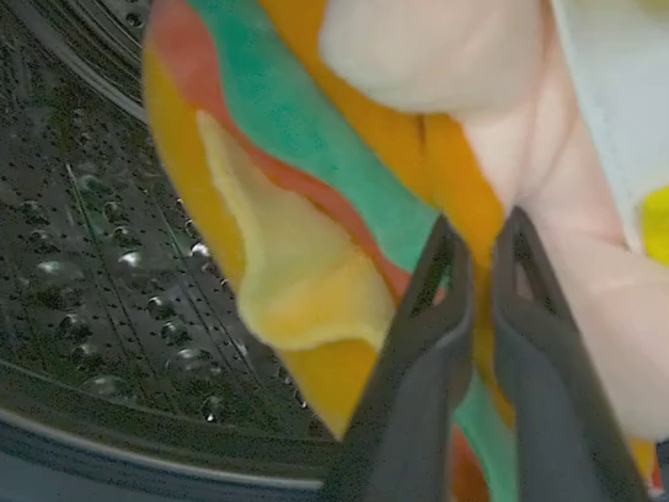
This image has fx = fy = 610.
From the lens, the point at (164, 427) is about 22.9 cm away.
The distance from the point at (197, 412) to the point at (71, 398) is 4.2 cm.
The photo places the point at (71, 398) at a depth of 21.9 cm.
